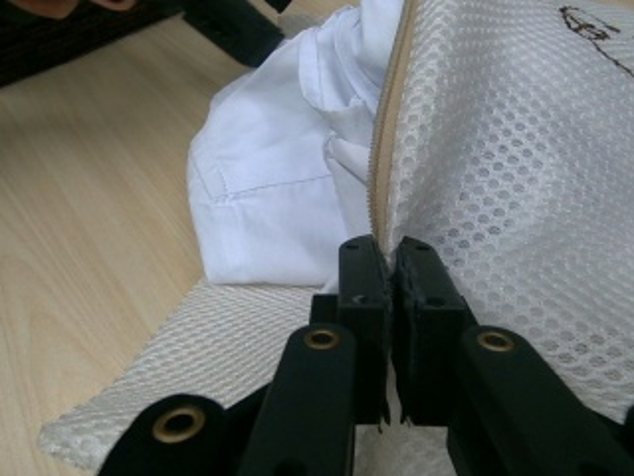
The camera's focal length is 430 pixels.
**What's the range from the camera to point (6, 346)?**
I'd estimate 19.5 cm.

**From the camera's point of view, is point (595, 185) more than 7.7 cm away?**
Yes

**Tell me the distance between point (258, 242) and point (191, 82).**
~15.8 cm

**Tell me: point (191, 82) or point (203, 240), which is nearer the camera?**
Point (203, 240) is nearer.

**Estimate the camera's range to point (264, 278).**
Roughly 18.4 cm from the viewpoint.

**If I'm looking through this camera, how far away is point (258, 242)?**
Estimated at 18.5 cm.

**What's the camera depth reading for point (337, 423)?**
Depth: 5.3 cm.

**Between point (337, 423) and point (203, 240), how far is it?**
About 15.0 cm, straight-line.

